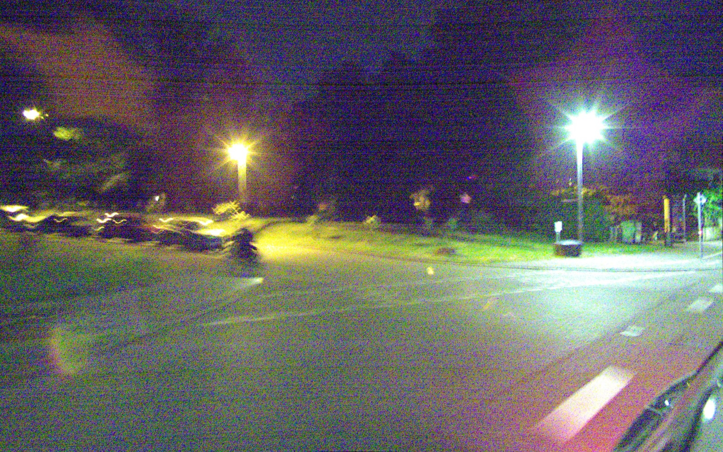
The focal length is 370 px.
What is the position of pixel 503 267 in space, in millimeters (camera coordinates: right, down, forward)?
(4896, 1482, 12466)

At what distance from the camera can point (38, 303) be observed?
21.9 feet

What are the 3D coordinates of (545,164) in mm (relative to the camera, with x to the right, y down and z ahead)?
(15419, -4526, 30488)

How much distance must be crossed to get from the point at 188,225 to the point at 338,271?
9.08 metres

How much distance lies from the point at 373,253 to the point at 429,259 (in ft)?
10.7

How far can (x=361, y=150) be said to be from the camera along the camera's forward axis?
32167 millimetres

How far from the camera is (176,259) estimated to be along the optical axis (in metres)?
13.0

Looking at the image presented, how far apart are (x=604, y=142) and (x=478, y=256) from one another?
22.5m

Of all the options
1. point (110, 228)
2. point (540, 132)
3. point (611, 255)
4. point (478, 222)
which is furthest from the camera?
point (540, 132)

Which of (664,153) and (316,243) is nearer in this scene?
(316,243)

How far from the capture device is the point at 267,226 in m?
28.8

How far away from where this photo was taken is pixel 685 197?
32.7 metres

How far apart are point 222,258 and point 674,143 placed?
63062mm

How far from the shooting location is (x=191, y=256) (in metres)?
13.8

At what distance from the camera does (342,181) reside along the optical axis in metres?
30.4

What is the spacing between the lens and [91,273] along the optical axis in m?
9.26

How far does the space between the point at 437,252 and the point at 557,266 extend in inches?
192

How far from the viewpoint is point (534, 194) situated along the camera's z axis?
2686 cm

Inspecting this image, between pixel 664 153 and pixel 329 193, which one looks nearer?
pixel 329 193

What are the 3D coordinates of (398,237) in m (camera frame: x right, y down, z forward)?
(2.54, 0.90, 22.61)

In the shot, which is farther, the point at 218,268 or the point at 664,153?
the point at 664,153

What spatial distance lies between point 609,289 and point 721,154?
5839 cm

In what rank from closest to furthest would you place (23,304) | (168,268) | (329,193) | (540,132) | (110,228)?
1. (23,304)
2. (168,268)
3. (110,228)
4. (329,193)
5. (540,132)
